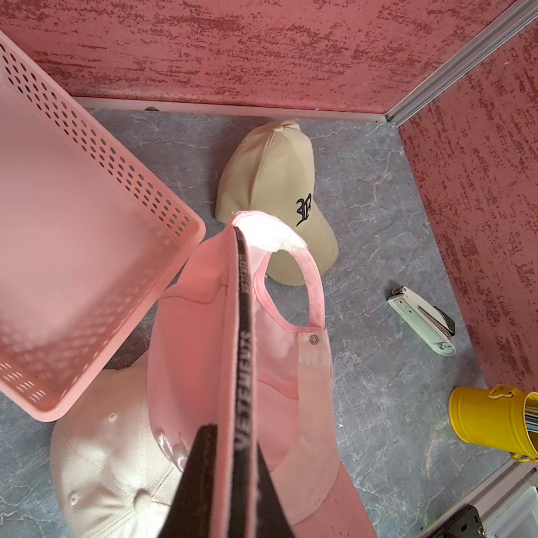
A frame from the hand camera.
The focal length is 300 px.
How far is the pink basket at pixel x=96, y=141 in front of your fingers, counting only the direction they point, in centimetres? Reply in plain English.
The axial distance from the jaws to the pink basket at pixel x=96, y=141 is 33.8 cm.
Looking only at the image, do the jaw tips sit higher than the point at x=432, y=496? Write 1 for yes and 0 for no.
1.
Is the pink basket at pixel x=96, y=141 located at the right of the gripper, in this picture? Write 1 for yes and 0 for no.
0
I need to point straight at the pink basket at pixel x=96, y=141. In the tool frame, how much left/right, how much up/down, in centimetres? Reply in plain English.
Aligning the claw with the pink basket at pixel x=96, y=141 in the end effector's frame takes 15.8 cm to the left and 4.9 cm up.
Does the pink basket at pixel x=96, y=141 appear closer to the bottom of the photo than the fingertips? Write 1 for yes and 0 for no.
0.
